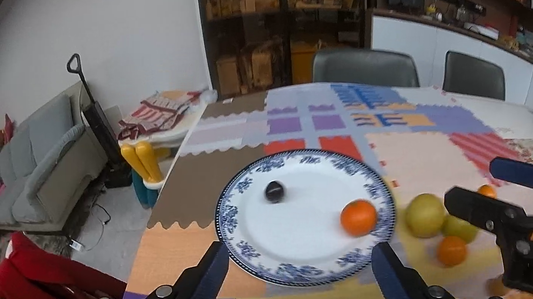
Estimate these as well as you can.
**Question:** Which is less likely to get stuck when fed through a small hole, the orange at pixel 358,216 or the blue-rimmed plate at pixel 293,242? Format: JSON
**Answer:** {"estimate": "the orange"}

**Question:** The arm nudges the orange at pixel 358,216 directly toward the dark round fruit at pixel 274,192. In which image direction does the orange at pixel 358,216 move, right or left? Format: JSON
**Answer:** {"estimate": "left"}

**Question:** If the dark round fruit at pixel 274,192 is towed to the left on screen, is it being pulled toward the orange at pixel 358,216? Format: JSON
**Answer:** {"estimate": "no"}

